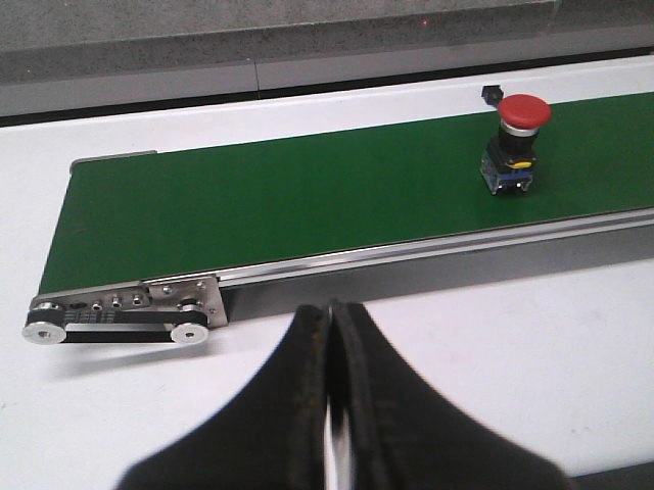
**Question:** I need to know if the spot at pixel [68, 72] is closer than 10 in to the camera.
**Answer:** no

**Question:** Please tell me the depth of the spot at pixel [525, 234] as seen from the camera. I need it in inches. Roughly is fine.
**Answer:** approx. 16 in

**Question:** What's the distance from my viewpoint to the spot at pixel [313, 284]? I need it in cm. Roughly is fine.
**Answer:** approx. 45 cm

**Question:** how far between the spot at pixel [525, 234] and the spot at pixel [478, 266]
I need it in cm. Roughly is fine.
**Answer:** approx. 7 cm

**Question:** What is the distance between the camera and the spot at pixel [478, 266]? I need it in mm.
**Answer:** approx. 451 mm

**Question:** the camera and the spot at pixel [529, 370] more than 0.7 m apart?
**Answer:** no

